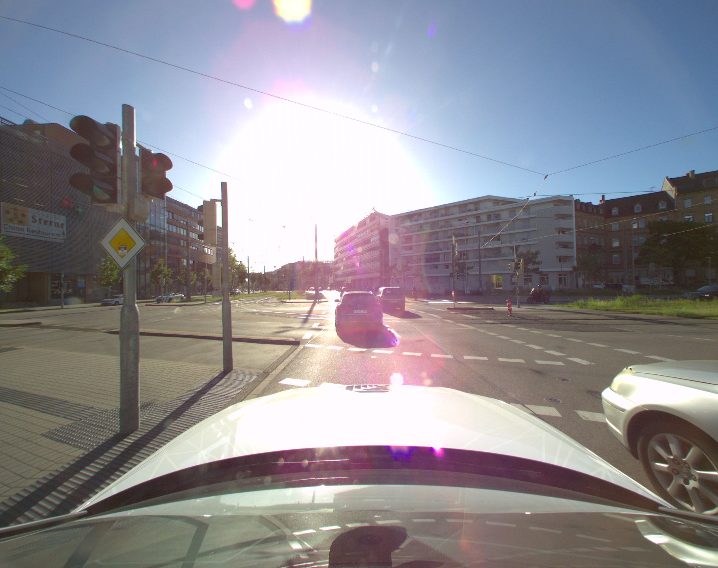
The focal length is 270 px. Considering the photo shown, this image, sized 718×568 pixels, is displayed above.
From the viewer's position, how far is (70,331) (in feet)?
40.5

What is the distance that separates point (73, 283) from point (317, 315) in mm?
48855

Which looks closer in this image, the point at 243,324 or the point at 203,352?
the point at 203,352

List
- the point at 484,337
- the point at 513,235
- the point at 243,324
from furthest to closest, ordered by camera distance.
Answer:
the point at 513,235
the point at 243,324
the point at 484,337

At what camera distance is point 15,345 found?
28.8 feet

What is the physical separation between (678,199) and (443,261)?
46435 millimetres

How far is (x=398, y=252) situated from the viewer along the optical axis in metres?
75.5

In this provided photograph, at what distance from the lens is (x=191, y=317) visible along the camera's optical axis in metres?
17.3

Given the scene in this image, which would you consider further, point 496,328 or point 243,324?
point 243,324

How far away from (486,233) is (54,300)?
78176mm

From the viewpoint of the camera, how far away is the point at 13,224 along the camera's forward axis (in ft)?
112

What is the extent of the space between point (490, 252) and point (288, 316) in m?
57.4

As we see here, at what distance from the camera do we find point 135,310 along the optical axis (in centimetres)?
2467

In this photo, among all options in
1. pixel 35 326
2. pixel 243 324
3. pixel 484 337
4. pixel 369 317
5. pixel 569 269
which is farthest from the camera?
pixel 569 269

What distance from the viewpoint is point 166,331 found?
10.4m

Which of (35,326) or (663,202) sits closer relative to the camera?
(35,326)

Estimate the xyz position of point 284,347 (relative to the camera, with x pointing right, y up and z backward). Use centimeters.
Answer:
(-211, -170, -708)

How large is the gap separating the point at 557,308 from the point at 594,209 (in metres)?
57.8

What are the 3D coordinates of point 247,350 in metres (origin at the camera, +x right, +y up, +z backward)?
(-3.01, -1.73, -6.94)

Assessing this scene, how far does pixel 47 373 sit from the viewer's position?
17.3ft

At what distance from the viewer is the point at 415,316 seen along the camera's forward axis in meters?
14.7

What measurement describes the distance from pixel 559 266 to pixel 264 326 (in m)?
59.7

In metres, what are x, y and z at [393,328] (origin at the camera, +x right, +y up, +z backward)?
(1.11, -1.72, -10.17)
